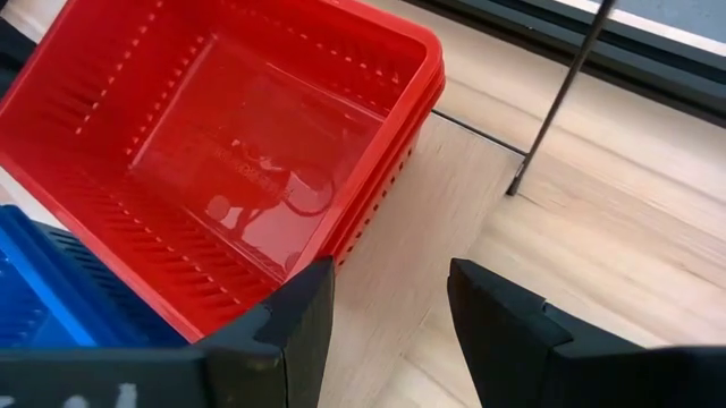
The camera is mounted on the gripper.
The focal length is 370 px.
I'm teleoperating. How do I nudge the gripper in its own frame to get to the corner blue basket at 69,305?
Move 0.121 m left, 0.028 m down and 0.021 m forward.

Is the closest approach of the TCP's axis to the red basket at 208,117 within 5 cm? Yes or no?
no

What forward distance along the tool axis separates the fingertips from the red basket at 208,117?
0.113 m along the approach axis.

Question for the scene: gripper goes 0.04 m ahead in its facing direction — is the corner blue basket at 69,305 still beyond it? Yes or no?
no

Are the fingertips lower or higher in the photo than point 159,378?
The fingertips are higher in the photo.

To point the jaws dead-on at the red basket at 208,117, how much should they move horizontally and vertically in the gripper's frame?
The sideways and vertical offset from the gripper's axis to the red basket at 208,117 is 0.095 m left and 0.032 m up.

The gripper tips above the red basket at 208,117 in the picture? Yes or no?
No.

